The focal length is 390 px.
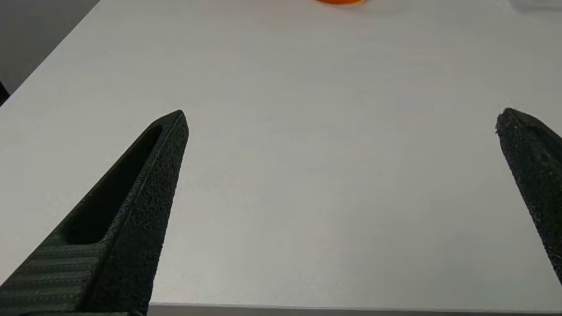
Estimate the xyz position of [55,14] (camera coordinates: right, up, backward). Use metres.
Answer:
(-0.433, 0.278, -0.775)

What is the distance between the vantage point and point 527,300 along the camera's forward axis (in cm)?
20.7

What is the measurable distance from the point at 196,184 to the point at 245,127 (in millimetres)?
63

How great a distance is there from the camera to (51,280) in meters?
0.071

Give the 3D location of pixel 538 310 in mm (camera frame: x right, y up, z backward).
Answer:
(138, -82, -203)

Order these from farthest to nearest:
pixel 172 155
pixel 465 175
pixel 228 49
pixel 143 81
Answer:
pixel 228 49, pixel 143 81, pixel 465 175, pixel 172 155

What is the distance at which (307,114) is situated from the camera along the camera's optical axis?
320 mm

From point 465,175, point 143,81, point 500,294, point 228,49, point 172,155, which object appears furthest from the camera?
point 228,49

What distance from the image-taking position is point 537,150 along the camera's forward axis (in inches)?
3.72

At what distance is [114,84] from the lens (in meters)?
0.360

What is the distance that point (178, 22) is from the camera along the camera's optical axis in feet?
1.405

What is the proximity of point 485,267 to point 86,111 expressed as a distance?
320 millimetres

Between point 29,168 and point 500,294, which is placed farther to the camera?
point 29,168

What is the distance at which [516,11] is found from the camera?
1.355ft

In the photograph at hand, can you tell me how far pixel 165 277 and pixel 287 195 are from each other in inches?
3.48

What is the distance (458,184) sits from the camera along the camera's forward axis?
0.863 ft

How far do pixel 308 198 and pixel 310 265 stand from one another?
4.8 centimetres

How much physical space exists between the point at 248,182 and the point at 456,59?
0.237m

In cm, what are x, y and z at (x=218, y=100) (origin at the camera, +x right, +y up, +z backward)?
(-5.3, 5.0, -33.8)

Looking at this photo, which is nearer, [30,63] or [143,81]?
[143,81]

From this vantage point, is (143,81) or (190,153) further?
(143,81)

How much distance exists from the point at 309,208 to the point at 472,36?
0.888 feet

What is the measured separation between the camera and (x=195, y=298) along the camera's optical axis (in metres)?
0.223
